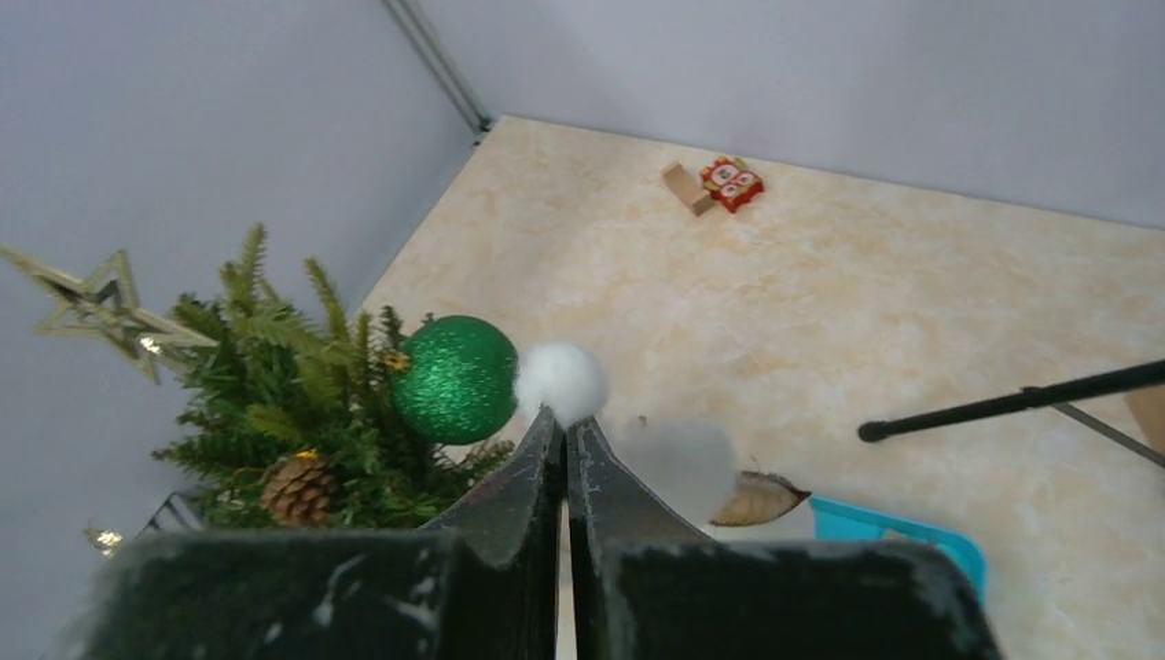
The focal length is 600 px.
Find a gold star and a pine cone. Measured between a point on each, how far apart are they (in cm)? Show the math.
Gold star: pixel (99, 312), depth ≈ 27.6 cm
Pine cone: pixel (301, 488), depth ≈ 29.6 cm
Offset across the image ≈ 12.3 cm
Depth offset = 29.6 - 27.6 = 2.0 cm
Distance = sqrt(offset across the image^2 + depth offset^2) = sqrt(12.3^2 + 2.0^2) = 12.5 cm
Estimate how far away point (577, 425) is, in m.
0.127
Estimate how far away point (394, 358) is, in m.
0.328
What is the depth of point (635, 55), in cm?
69.6
